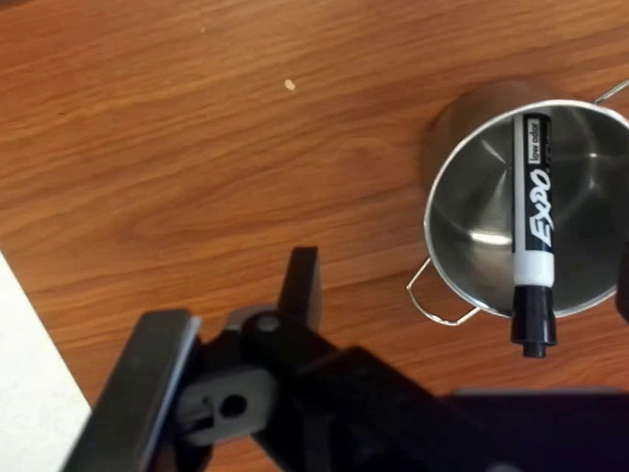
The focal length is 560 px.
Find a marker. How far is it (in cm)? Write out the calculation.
Position in the image: (531, 325)
Endpoints: (513, 235), (552, 235)
Apparent size = 552 − 513 = 39 px
True size ≈ 1.5 cm
Distance from the camera = focal length × true size / apparent size = 560 × 1.5 / 39 = 21.5 cm
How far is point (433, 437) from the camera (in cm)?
7.6
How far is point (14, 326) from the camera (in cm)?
122.6
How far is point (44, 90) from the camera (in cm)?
27.8
